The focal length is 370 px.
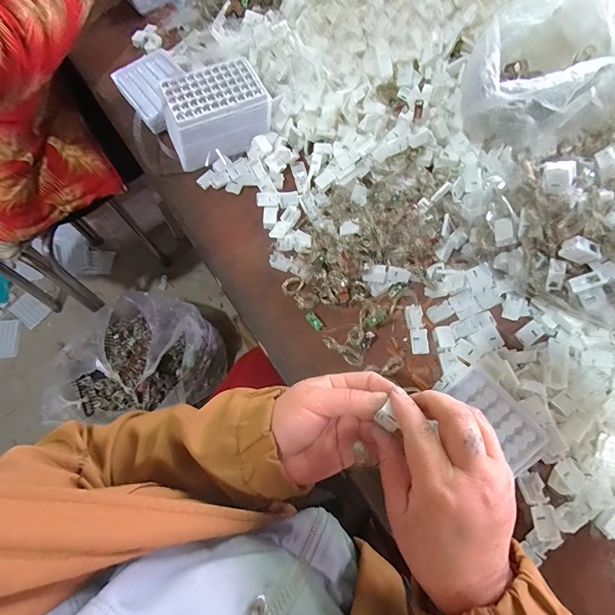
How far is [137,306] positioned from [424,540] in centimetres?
93.9

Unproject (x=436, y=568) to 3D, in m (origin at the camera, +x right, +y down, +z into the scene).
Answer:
(0.075, 0.152, 0.214)

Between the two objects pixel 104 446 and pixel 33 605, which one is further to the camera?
pixel 104 446

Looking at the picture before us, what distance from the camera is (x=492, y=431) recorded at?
0.235 meters

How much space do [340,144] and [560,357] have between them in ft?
1.210

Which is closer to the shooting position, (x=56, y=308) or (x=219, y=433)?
(x=219, y=433)

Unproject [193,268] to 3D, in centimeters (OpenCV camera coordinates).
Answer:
(-40.9, -14.1, 132.4)

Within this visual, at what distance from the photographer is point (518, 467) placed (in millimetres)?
345

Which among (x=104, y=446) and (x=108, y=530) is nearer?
(x=108, y=530)

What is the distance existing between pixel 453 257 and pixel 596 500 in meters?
0.276

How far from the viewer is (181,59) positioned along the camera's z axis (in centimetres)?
62.8

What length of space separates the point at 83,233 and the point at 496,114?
4.828ft

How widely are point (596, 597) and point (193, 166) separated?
645 millimetres

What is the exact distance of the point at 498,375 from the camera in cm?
37.8

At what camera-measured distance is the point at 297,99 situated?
0.537m

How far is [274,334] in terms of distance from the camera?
422 mm

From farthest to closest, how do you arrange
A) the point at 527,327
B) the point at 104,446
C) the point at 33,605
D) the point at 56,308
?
1. the point at 56,308
2. the point at 527,327
3. the point at 104,446
4. the point at 33,605

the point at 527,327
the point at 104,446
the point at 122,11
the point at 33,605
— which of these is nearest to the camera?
the point at 33,605

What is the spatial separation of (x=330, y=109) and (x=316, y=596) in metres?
0.539

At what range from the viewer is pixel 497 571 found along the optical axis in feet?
0.717

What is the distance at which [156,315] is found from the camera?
1.017 metres

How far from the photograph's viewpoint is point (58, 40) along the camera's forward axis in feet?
1.889

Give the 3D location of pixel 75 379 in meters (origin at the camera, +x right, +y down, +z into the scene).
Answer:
(-0.588, 0.184, 0.933)
